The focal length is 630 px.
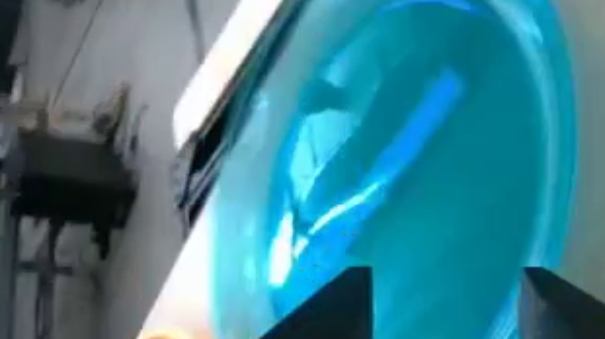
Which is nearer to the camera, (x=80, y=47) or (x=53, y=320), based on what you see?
(x=53, y=320)

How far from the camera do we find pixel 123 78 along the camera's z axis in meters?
4.12

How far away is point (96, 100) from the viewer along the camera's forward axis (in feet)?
14.60

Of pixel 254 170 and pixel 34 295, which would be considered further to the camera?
pixel 34 295

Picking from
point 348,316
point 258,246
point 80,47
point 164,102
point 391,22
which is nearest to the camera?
point 348,316

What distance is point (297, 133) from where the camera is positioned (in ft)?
0.73

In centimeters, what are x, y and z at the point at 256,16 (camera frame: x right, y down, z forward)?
(-4.2, -14.8, 62.6)

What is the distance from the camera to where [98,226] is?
3737 mm

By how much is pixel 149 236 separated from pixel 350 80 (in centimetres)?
318.5

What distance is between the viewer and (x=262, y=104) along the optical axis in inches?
9.36

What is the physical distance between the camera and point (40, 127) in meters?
3.94

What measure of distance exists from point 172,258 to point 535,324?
2.95 metres

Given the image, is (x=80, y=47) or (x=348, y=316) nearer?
(x=348, y=316)

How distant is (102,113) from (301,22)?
165.94 inches

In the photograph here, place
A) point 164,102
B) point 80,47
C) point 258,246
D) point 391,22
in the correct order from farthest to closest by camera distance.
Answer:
1. point 80,47
2. point 164,102
3. point 258,246
4. point 391,22

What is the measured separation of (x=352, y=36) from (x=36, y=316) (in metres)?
3.97

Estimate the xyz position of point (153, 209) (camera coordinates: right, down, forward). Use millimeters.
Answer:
(-732, 203, 3308)

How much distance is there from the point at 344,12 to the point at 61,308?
395.1 centimetres

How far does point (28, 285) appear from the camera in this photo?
393.0 cm

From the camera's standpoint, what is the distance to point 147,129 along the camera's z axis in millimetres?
3633

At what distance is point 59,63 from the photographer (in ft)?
17.68

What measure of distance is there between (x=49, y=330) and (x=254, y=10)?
3.48m

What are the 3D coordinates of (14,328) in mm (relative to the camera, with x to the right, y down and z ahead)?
(-1517, 853, 3599)
